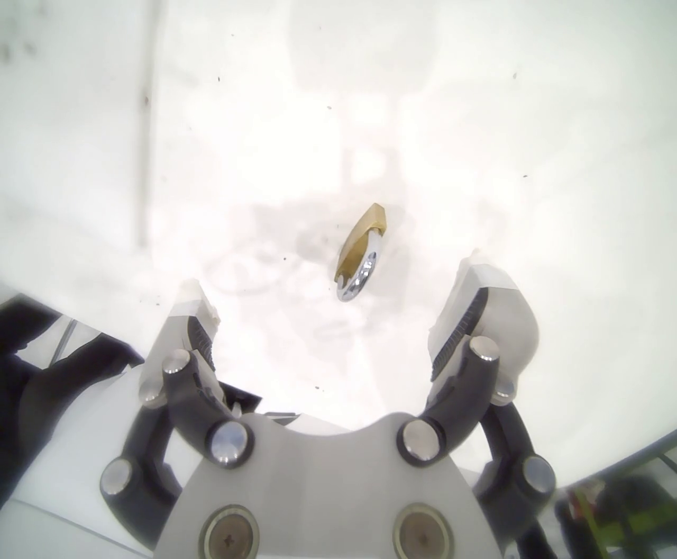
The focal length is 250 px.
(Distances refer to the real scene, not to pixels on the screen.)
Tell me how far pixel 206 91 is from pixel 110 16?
0.214ft

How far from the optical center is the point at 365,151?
0.144 m

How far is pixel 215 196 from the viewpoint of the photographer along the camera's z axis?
168 millimetres

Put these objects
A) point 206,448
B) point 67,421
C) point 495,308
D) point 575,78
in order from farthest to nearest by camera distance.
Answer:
point 67,421 → point 575,78 → point 495,308 → point 206,448

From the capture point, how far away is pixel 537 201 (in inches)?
5.67

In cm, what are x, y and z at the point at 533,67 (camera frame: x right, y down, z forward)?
(9.8, -9.7, 11.4)

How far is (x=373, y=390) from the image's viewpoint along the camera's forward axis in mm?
248

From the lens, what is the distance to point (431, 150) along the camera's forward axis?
0.139 metres

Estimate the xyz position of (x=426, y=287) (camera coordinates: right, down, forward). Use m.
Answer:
(0.067, 0.014, 0.183)

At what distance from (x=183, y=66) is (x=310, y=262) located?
0.135 metres

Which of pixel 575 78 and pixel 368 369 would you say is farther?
pixel 368 369

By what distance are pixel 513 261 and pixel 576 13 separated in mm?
131

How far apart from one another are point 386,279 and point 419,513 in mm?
145

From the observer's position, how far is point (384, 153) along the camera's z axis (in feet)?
0.469

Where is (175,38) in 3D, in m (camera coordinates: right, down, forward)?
(-0.083, -0.121, 0.125)

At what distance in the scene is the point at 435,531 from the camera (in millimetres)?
44

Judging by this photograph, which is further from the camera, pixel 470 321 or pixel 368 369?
pixel 368 369

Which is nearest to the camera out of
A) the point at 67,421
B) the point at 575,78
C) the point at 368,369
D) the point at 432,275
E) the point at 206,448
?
the point at 206,448

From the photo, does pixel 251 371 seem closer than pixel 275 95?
No

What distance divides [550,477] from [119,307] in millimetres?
315

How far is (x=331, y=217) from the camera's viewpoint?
16.6cm

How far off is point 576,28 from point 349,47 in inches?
4.27

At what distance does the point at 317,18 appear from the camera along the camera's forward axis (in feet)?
0.380
